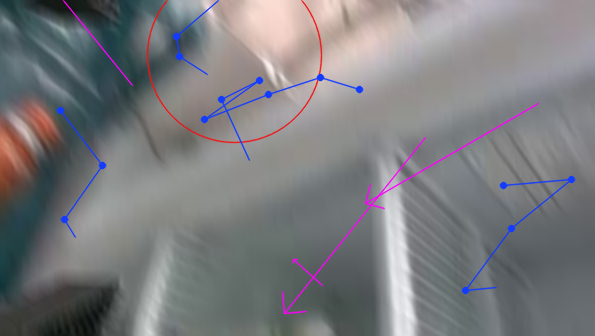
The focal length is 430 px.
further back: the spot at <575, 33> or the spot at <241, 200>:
The spot at <241, 200>
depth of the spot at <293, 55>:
1.45 meters
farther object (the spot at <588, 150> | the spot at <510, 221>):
The spot at <510, 221>
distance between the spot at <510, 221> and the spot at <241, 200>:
0.29 meters
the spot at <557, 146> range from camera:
0.37 meters
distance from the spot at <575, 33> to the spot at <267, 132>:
0.24 meters
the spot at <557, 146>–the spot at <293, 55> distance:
1.16 meters
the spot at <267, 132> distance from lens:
0.39 meters
